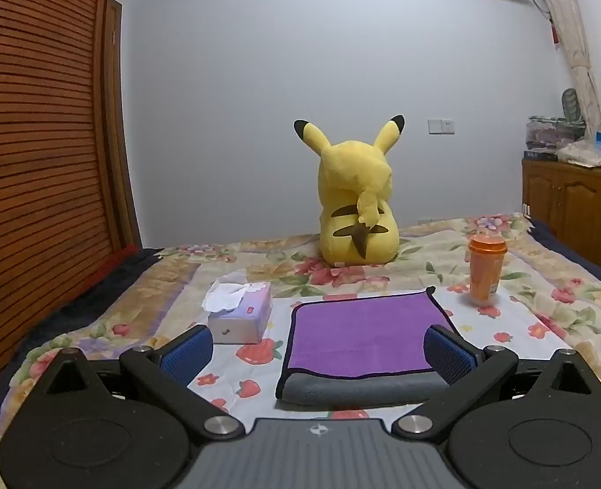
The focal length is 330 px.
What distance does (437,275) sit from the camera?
0.791m

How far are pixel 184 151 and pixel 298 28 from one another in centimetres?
100.7

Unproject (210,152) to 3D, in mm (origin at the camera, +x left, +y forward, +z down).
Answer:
(539, 1863, -550)

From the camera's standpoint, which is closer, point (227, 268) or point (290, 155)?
point (227, 268)

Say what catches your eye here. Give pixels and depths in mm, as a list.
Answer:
- purple towel (363,335): 541 mm

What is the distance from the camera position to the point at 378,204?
930 millimetres

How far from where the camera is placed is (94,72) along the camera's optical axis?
2.640 ft

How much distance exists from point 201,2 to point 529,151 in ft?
7.468

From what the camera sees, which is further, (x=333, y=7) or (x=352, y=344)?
(x=333, y=7)

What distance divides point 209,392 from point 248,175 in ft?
5.241

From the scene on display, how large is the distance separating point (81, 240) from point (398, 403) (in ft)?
2.932

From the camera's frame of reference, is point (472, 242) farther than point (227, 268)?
No

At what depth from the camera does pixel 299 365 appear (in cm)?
47.6

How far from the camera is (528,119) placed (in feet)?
5.342

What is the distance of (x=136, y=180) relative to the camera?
193.0 cm

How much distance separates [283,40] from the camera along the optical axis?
5.441ft

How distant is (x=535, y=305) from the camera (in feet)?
1.852

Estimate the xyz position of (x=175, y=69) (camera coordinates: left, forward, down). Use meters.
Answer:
(0.790, 1.721, -1.082)
